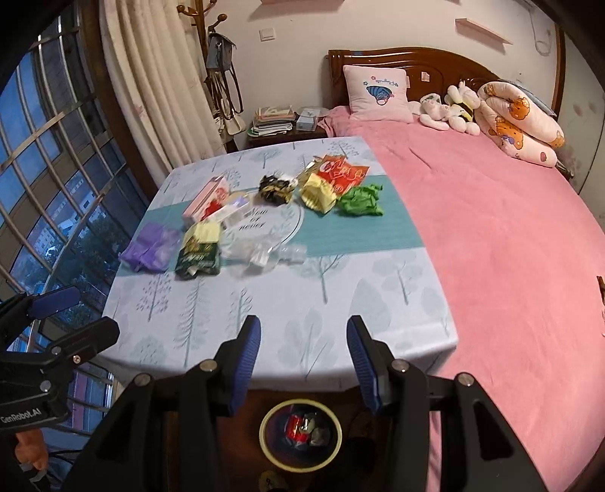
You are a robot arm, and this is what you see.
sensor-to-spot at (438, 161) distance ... 77.1 centimeters.
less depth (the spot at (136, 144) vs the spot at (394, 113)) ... The spot at (136, 144).
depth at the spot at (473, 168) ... 74.7 centimeters.
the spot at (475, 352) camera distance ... 35.4 centimeters.
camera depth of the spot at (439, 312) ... 29.1 centimeters.
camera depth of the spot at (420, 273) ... 33.5 centimeters.
